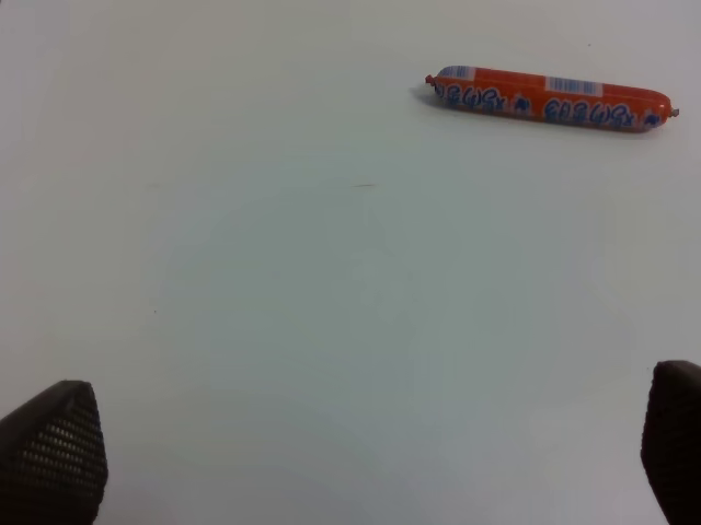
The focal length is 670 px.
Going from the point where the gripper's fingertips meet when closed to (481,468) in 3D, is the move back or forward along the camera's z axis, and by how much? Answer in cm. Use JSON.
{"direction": "forward", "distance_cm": 23.3}

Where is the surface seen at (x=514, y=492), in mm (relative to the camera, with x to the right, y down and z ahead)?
(82, 118, 346)

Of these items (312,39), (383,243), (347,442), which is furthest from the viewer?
(312,39)

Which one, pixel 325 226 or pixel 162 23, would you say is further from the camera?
pixel 162 23

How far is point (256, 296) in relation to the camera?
40.8cm

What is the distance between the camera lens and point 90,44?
0.531 metres

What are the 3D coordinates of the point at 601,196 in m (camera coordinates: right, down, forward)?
(0.167, -0.046, 0.452)

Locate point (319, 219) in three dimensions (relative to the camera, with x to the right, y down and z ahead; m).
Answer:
(-0.023, -0.030, 0.440)

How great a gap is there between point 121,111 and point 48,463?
433 millimetres

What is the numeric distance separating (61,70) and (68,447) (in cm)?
47.8

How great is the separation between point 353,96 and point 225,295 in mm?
190

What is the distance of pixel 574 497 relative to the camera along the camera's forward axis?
345 millimetres

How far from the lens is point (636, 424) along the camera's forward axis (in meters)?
0.367

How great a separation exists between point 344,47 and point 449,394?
0.297 meters

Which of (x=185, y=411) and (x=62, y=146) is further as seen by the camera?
(x=62, y=146)

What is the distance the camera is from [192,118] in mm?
489

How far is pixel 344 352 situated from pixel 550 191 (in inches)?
7.22

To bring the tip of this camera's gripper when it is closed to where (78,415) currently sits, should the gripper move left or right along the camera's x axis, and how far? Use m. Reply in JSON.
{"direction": "left", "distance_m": 0.049}

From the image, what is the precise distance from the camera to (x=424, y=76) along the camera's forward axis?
1.690ft

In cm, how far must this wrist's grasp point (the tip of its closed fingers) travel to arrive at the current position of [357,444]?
24.8

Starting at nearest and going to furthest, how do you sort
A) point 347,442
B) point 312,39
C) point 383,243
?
point 347,442 < point 383,243 < point 312,39

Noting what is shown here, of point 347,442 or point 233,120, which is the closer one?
point 347,442

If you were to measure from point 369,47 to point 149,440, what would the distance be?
13.38 inches

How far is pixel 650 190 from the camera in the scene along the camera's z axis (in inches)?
17.92

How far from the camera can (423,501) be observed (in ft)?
1.126

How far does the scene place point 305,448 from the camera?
35.7 cm

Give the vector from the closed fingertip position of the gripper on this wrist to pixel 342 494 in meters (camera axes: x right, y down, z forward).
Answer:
(-0.010, 0.091, 0.224)
